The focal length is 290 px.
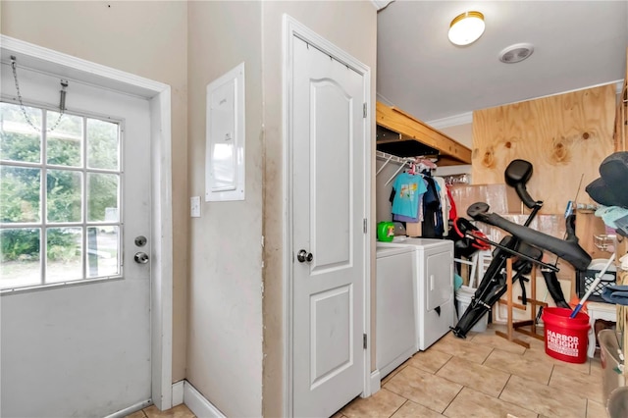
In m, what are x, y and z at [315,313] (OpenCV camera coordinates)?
(0.01, 0.55, 1.54)

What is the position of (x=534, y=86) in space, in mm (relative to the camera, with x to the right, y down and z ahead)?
(2261, -1254, 3014)

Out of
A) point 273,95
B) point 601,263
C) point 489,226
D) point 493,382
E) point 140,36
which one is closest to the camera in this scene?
point 273,95

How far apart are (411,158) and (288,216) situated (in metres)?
2.29

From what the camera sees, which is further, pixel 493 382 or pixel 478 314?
pixel 478 314

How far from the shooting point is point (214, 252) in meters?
1.62

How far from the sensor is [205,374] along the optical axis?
166 cm

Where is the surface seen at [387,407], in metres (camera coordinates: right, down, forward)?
(0.44, 1.19, 1.76)

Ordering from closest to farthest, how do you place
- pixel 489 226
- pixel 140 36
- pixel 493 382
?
pixel 140 36 → pixel 493 382 → pixel 489 226

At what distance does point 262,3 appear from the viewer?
51.2 inches

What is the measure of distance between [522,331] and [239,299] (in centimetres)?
286

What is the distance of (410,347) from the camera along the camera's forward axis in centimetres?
235

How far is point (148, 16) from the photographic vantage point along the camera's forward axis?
1.65 m

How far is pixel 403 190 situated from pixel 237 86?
6.86ft

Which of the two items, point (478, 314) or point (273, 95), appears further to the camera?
point (478, 314)

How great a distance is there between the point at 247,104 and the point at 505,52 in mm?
2284

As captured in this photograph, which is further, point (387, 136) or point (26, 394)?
point (387, 136)

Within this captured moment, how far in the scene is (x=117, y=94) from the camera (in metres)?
1.67

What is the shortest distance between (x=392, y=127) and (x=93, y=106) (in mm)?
2003

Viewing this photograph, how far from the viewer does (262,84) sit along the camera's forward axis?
1.32m

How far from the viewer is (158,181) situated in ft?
5.70

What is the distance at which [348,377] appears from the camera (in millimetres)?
1726

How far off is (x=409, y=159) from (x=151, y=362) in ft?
9.49
